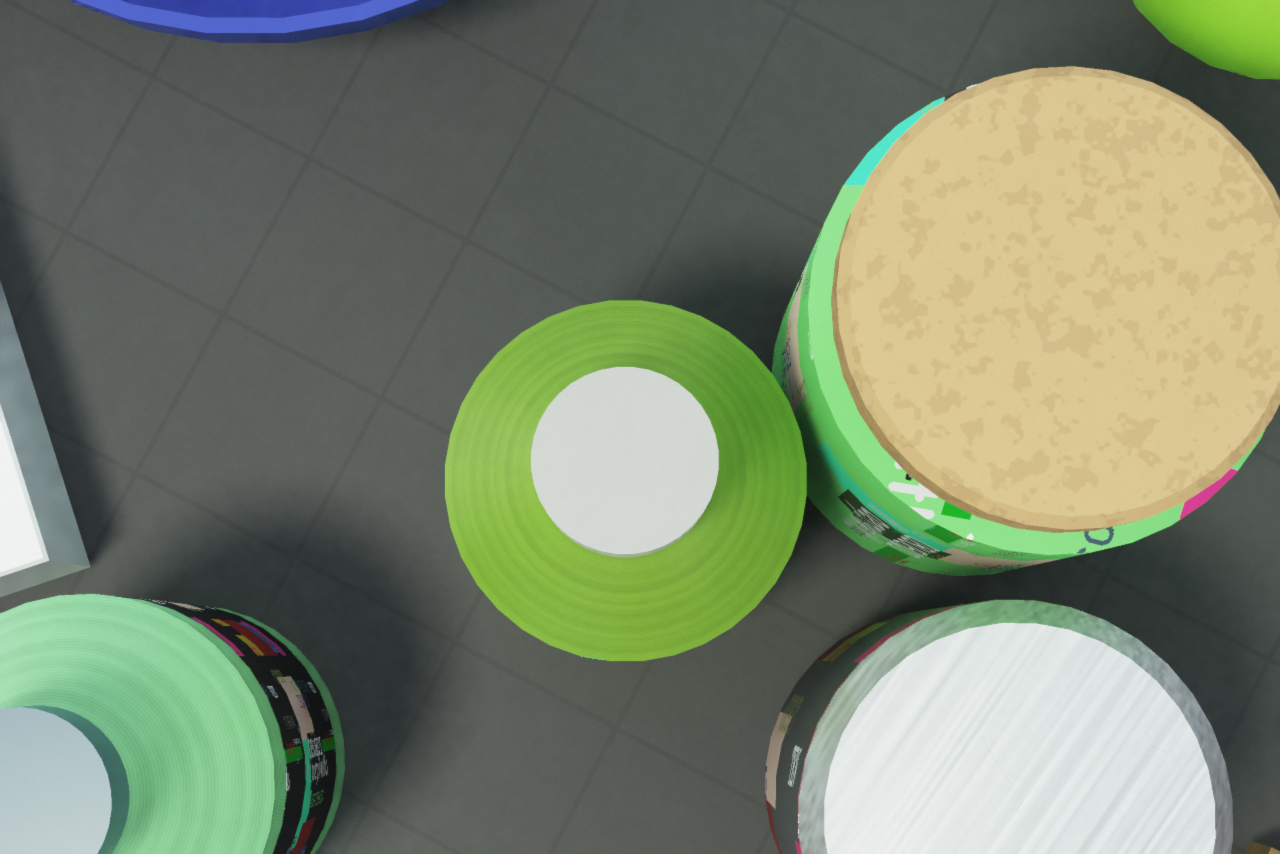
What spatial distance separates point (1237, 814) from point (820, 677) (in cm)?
11.2

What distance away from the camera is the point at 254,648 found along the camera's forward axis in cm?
44.6

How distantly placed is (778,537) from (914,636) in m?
0.030

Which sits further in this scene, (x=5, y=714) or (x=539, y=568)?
(x=539, y=568)

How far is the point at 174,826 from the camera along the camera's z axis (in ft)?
1.268

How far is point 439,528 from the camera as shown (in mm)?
508

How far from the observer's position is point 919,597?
0.507 meters

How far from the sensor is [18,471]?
1.547ft

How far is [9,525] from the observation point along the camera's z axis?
0.470 m

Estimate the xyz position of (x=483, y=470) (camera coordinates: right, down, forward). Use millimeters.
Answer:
(-27, 8, 403)

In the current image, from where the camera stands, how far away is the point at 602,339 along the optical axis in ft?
1.327

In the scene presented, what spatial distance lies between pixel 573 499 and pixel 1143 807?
4.37 inches

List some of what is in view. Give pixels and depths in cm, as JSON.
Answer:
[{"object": "jar", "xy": [1035, 324], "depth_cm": 37.6}]

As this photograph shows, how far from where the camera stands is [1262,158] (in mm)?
516

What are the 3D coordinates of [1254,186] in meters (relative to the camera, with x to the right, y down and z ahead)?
(0.100, -0.039, 0.379)

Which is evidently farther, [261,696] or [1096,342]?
[261,696]

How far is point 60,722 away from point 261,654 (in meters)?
0.087

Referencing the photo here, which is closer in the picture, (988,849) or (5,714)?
(5,714)
